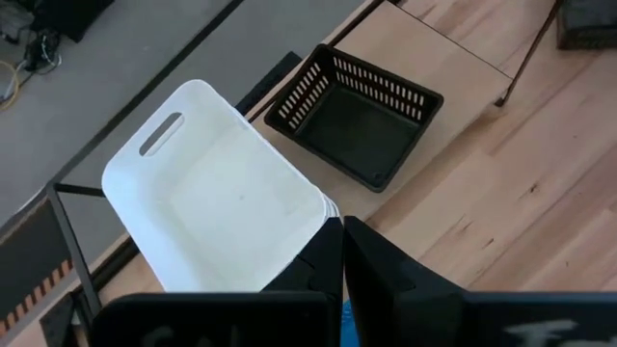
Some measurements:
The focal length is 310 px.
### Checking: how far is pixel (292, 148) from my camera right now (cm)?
The depth is 39.0cm.

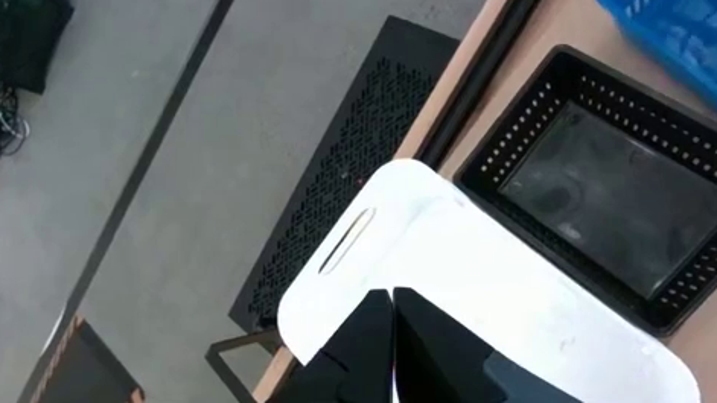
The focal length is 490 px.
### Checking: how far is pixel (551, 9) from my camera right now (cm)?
The depth is 43.1cm.

